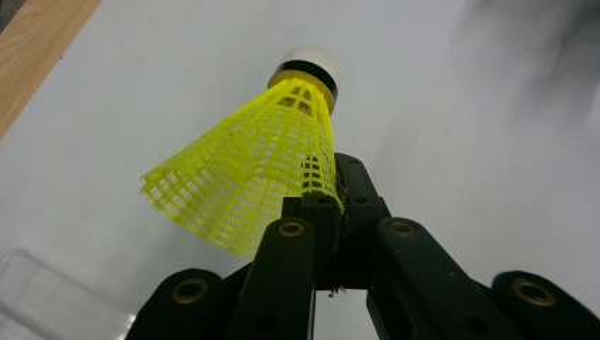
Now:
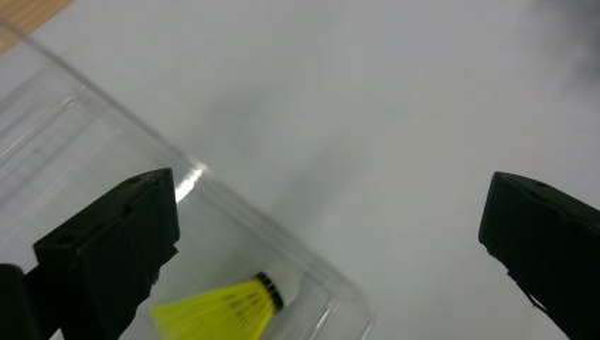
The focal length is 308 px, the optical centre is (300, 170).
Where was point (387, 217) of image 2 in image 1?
[338, 307]
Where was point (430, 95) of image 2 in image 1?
[366, 160]
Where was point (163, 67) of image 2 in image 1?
[92, 200]
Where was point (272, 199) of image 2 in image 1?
hidden
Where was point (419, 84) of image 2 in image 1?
[352, 150]
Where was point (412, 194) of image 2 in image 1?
hidden
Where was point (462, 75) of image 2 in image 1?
[397, 127]
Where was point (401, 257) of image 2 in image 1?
out of view
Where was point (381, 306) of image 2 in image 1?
out of view
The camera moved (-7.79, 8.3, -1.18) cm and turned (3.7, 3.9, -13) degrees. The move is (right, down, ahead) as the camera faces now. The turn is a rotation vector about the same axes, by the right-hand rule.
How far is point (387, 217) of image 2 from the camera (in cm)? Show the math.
Same point in image 1: (338, 307)
Lens distortion: small
With the camera's turn undone = (338, 307) rotated by (-3.7, -3.9, 13) degrees = (283, 334)
Disparity in y = 334 - 217 = 117 px
Pixels from centre = 334 - 170 = 164 px
Depth = (focal length · move down - pixels from centre · move ahead) / disparity = (308 · 8.3 - 164 · (-1.18)) / 117 = (2556.4 - (-193.52)) / 117 = 2749.92 / 117 = 23.5 cm
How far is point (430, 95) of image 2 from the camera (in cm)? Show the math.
Same point in image 1: (366, 160)
Lens distortion: small
With the camera's turn undone = (366, 160) rotated by (-3.7, -3.9, 13) degrees = (343, 192)
Disparity in y = 192 - 95 = 97 px
Pixels from centre = 192 - 170 = 22 px
Depth = (focal length · move down - pixels from centre · move ahead) / disparity = (308 · 8.3 - 22 · (-1.18)) / 97 = (2556.4 - (-25.96)) / 97 = 2582.36 / 97 = 26.6 cm
